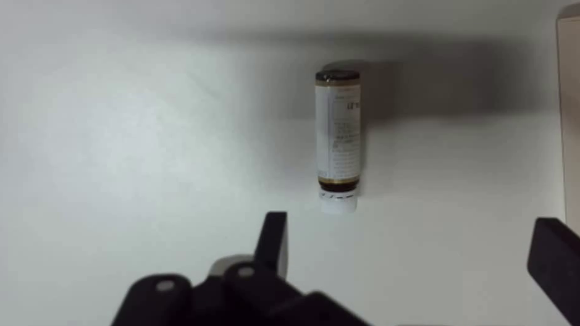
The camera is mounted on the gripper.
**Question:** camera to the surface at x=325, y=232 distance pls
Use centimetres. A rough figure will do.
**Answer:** About 27 cm from the camera.

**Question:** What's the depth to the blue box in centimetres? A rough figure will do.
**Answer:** This image doesn't seem to have a blue box in it.

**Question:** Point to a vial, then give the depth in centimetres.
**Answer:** x=338, y=134, 24 cm

